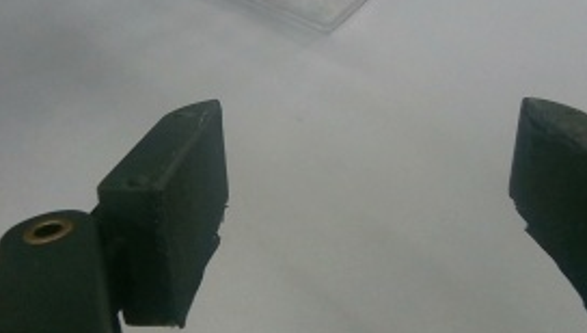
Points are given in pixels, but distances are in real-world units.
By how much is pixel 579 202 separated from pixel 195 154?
0.067 m

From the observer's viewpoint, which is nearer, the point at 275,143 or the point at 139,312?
the point at 139,312

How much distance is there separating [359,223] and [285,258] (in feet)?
0.112

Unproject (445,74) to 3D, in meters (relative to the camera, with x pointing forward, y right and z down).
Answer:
(0.245, 0.082, -0.050)

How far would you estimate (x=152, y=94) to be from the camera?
263mm

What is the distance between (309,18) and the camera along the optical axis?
284 millimetres

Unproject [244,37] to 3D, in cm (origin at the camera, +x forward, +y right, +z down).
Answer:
(28.2, -2.9, -7.8)

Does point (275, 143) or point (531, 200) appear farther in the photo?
point (275, 143)

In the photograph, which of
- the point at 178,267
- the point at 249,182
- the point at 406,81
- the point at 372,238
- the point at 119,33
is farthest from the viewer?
the point at 119,33

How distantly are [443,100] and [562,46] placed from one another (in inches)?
3.19

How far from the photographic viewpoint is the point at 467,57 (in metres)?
0.250

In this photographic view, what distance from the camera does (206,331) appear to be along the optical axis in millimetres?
185

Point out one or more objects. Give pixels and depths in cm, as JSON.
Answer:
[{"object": "white table", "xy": [9, 40], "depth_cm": 30.5}]

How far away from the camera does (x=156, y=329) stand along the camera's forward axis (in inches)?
7.39

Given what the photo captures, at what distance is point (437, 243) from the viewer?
19.2 centimetres

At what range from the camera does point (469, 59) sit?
249mm

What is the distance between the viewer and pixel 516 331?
0.168 m
